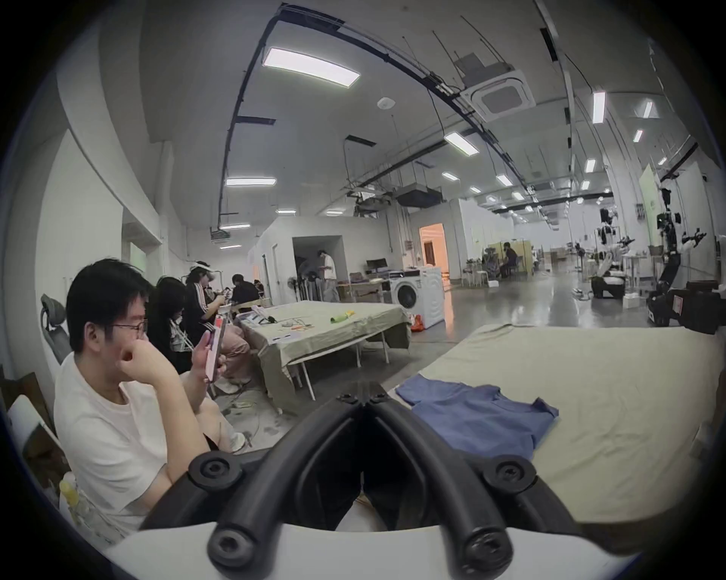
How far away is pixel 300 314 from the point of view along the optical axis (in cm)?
203.1

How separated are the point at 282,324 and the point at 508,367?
1.536 m

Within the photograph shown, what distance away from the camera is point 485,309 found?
130.77 inches

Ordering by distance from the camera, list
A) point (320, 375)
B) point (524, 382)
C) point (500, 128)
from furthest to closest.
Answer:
point (500, 128), point (320, 375), point (524, 382)

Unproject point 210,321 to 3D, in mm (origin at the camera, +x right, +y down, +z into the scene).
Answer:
(-1245, 252, 1454)

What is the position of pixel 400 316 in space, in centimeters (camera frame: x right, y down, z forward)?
(32.6, 22.4, 184.7)

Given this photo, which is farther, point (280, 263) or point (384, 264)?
point (384, 264)

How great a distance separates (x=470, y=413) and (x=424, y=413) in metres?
0.131

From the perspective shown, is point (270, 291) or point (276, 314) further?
point (270, 291)

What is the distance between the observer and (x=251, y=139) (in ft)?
14.773

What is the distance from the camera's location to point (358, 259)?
303.68 inches

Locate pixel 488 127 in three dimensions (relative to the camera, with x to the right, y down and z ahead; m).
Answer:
(4.142, -5.386, 4.897)

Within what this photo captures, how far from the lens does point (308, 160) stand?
652.2 centimetres

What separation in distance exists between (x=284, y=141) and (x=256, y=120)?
133.8cm

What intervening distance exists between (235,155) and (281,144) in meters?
1.524

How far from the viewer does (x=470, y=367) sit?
779 mm

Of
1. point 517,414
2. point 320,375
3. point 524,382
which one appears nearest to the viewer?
point 517,414

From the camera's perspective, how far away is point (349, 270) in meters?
7.491

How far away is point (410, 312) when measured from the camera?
2986 millimetres

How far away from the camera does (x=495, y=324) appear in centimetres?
121.0

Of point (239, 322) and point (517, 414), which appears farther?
point (239, 322)

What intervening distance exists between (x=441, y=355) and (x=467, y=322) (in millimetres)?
1185

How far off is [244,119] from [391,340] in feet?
19.539
